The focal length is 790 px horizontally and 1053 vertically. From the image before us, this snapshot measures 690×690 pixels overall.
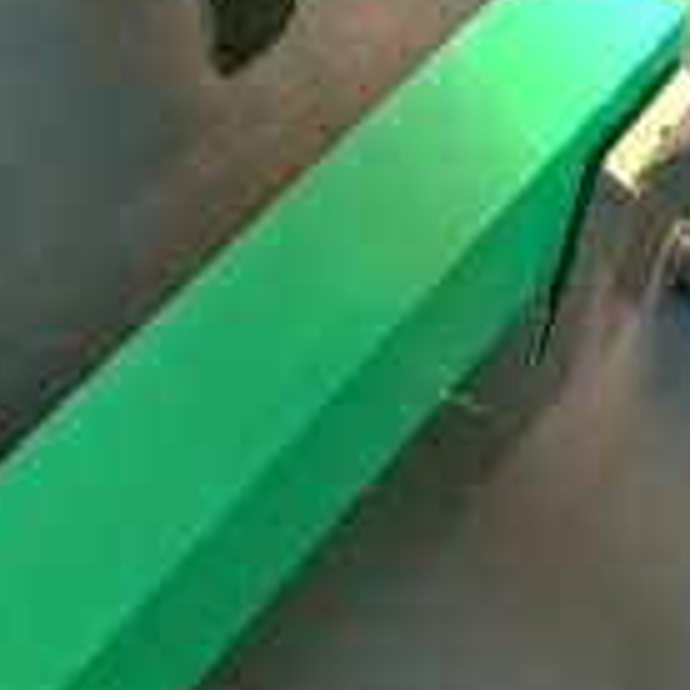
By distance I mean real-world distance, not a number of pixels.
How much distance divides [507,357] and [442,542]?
1.60 inches

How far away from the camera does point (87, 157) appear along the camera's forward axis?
18.7 cm

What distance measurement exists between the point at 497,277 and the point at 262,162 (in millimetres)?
67

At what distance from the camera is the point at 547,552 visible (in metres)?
0.170

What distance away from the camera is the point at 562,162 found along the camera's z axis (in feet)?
0.580

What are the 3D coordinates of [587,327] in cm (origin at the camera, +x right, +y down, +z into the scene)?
(3.9, -0.2, 12.7)

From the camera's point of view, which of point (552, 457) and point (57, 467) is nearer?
point (57, 467)

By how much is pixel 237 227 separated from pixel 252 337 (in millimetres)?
53

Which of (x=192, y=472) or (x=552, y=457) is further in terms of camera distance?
(x=552, y=457)

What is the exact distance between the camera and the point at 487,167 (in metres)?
0.171

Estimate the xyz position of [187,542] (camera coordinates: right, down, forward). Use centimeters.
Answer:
(-2.8, 2.6, 13.8)

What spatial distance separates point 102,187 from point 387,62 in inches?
3.34

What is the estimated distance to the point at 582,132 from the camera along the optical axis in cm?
17.7

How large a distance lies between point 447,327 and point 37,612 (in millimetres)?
93

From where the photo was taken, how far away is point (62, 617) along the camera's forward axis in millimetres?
134

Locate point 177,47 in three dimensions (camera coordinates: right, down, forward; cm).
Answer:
(-4.2, -5.6, 19.7)

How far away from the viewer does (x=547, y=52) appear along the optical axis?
18.6 cm

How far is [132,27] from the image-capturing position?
0.630 feet

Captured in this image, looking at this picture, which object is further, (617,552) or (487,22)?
(487,22)

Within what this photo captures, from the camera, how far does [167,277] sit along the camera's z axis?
0.640ft

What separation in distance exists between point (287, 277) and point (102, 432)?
0.043 metres

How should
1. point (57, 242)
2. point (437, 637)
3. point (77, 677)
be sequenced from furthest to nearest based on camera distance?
point (57, 242), point (437, 637), point (77, 677)

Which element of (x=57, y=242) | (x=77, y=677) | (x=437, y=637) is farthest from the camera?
(x=57, y=242)
